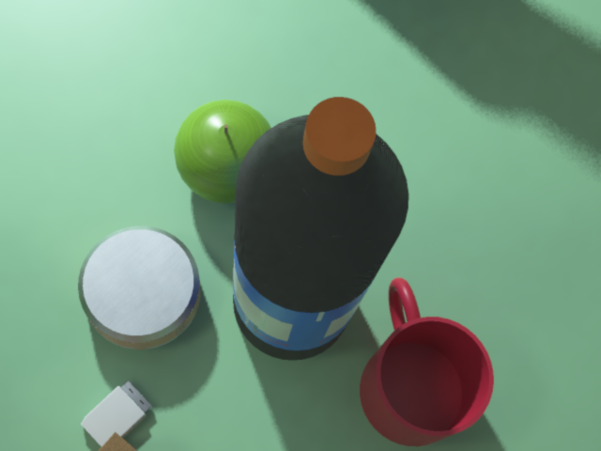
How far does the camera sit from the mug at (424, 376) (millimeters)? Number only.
667
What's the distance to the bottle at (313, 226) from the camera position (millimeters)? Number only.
425
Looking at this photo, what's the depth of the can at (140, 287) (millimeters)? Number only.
640
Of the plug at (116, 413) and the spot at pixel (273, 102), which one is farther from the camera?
spot at pixel (273, 102)
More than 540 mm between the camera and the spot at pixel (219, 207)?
Yes.
